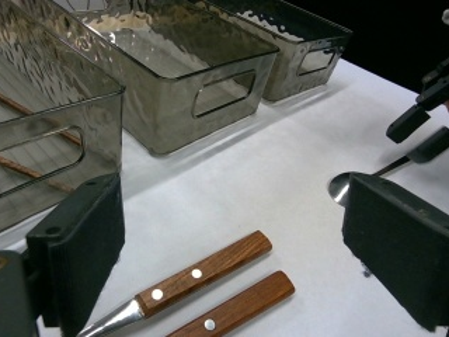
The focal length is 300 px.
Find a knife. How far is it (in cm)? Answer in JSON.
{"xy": [205, 271], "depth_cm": 18.4}
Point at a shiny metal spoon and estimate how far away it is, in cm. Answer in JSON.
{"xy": [340, 183], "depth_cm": 28.7}
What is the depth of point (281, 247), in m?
0.221
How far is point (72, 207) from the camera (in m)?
0.075
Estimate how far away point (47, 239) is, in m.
0.061
